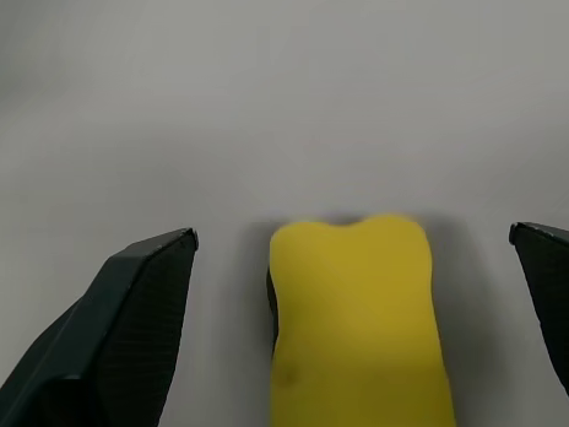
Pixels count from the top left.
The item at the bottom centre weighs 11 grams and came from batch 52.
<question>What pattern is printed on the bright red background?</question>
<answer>The background is not bright red; it is plain grey with no printed pattern.</answer>
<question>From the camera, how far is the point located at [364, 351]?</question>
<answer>3.8 inches or so.</answer>
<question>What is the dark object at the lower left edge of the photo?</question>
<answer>a gripper finger</answer>
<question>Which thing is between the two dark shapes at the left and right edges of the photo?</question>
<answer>A yellow object with rounded top corners is between them.</answer>
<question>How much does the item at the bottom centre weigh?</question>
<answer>It weighs 11 grams.</answer>
